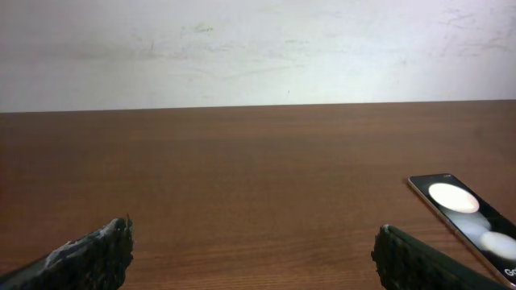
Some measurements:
**How much lateral travel brings the tool tip in line with the phone? In millimetres, please. Number only. Count left as positive.**
-264

**If the gripper moves 80 millimetres in the direction it points, is it still short of the phone, or not? True or false?**
true

